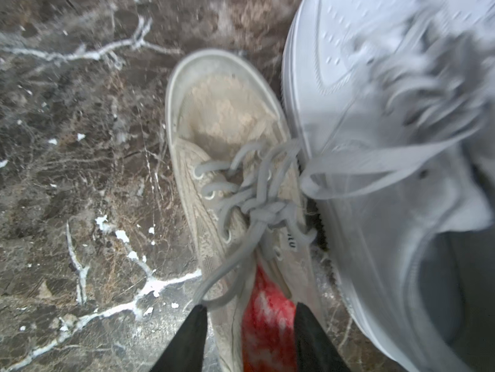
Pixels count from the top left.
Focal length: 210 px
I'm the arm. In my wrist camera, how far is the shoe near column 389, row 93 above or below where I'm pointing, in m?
Up 0.082 metres.

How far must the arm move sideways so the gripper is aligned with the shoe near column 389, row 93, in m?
Right 0.071 metres.

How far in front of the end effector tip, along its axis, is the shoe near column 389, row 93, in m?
Roughly 0.054 metres.

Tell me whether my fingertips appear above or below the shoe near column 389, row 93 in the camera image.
Below.

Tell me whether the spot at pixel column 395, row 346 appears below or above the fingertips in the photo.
Below.

